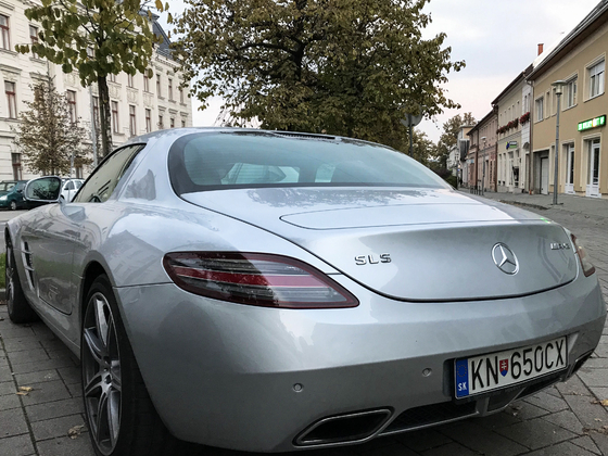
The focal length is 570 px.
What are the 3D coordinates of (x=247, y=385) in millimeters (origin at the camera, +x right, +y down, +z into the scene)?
(-161, 448, 1608)

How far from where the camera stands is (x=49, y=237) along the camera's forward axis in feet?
10.2

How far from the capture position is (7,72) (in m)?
31.4

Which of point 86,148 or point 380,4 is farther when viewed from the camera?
point 86,148

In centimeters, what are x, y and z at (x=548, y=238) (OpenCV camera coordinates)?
(92, 4, 209)

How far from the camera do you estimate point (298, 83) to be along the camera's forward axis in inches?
744

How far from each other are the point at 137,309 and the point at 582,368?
2568 millimetres

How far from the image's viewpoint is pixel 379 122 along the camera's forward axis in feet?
63.1

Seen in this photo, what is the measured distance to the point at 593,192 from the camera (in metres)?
22.9

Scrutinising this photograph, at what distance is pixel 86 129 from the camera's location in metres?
35.9

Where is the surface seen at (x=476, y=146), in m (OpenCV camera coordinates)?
(19.34, -9.21, 63.07)

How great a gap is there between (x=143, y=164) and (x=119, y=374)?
1027mm

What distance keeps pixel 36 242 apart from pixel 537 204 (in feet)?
67.6

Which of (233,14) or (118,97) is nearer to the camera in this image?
(233,14)

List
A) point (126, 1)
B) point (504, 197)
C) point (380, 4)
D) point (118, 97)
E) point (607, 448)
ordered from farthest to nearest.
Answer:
point (118, 97)
point (504, 197)
point (380, 4)
point (126, 1)
point (607, 448)

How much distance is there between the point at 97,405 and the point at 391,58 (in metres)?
18.0

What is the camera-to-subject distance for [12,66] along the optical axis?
1246 inches

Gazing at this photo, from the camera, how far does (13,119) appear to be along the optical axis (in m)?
31.8

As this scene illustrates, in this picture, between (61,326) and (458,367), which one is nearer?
(458,367)

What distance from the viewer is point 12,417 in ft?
8.76

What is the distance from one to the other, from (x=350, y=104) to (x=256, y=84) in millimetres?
3275

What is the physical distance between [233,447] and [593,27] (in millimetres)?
25206

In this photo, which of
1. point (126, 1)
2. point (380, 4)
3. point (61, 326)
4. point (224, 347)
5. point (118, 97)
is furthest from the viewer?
point (118, 97)
